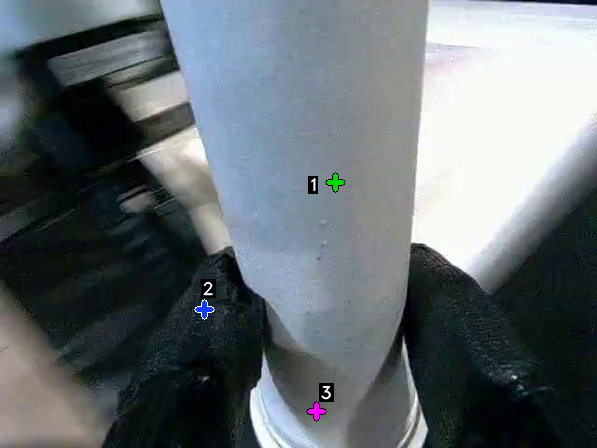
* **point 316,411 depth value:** 8 centimeters
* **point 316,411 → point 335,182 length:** 6 centimeters
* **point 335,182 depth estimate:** 5 centimeters
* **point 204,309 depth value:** 7 centimeters
